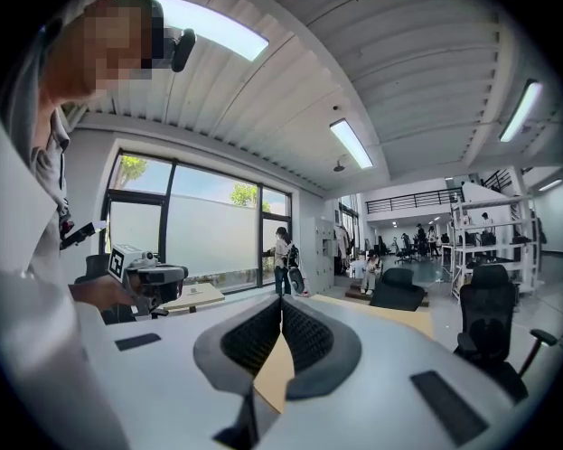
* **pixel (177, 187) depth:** 1.77 m.
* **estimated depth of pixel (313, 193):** 3.64 m.
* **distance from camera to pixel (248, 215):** 2.63 m.
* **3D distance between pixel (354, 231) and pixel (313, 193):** 3.10 m.
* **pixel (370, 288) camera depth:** 2.54 m.
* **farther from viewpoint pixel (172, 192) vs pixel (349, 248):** Pixel (349, 248).
